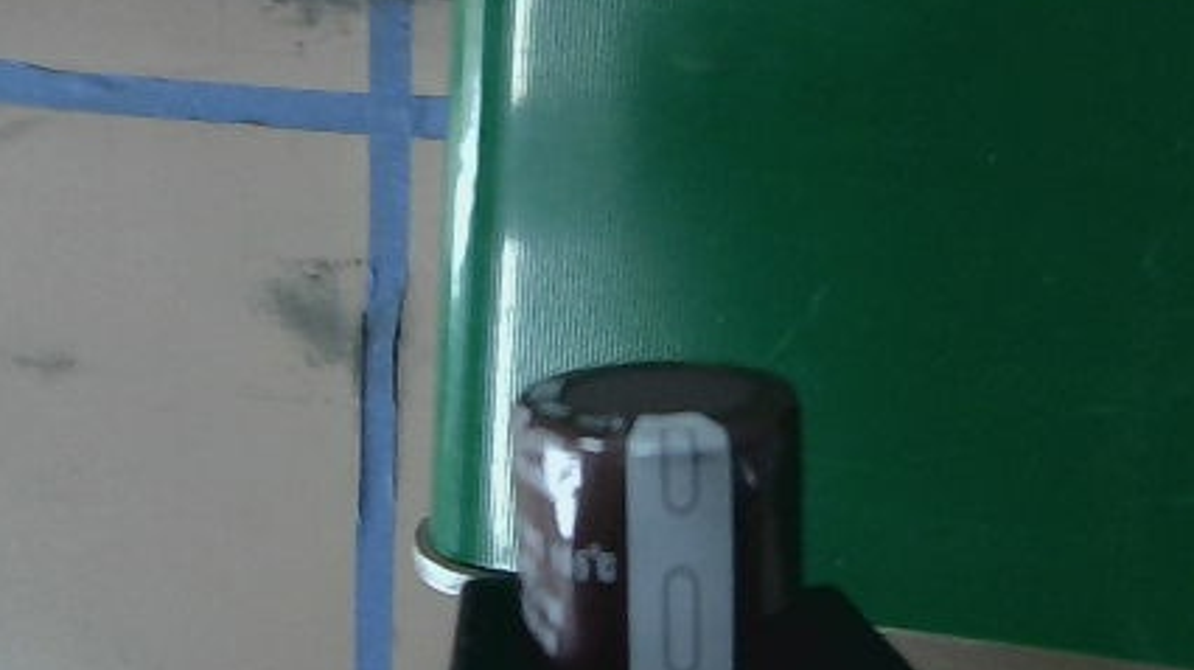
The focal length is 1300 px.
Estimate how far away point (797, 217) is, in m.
0.231
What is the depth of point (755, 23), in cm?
22.2
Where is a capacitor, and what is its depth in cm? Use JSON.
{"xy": [651, 469], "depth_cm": 12.1}
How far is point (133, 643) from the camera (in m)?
0.368
